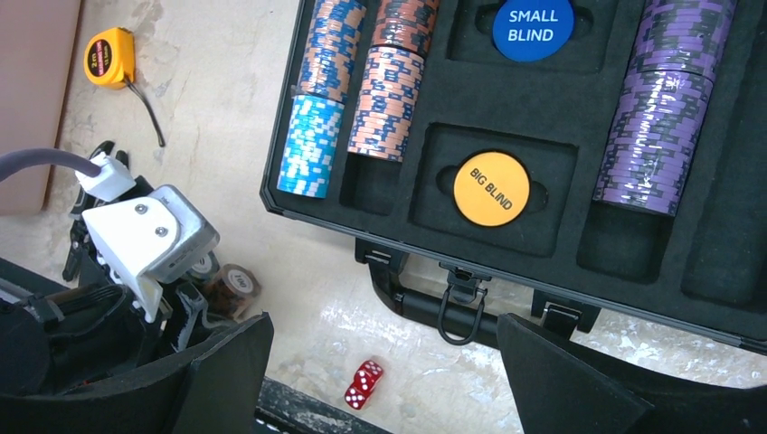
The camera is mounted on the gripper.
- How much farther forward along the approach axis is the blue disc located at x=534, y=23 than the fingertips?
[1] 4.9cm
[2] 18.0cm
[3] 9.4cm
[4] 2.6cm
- 2
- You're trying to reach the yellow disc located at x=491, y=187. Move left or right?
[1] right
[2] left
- 1
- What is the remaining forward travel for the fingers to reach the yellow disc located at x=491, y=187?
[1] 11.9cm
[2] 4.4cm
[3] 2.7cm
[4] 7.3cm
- 1
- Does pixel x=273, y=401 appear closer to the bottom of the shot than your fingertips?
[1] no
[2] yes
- 2
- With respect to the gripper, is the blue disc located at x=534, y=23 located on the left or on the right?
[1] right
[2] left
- 1
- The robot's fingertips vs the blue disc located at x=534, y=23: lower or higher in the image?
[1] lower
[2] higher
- 1
